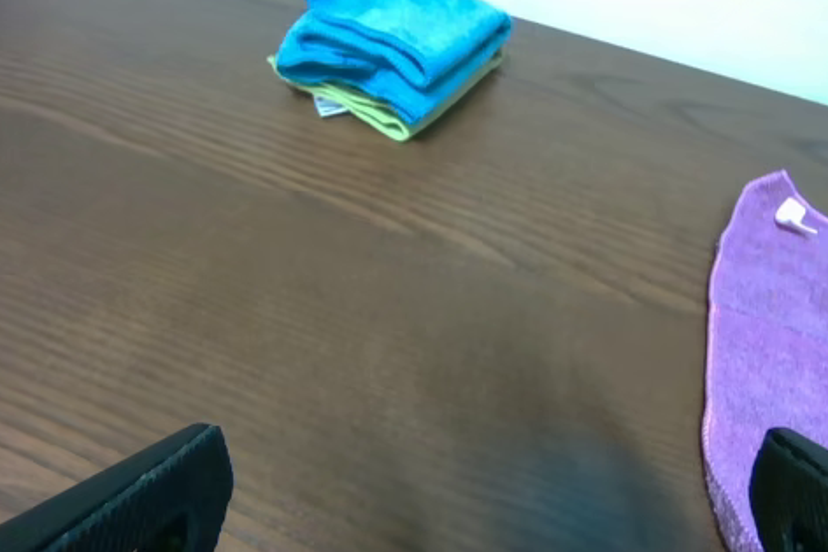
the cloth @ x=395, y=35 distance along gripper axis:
30 cm
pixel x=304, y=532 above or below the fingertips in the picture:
below
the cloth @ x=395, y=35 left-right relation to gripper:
left
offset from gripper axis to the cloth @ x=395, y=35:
left: 6 cm and up: 4 cm
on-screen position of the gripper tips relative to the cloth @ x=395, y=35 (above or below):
below
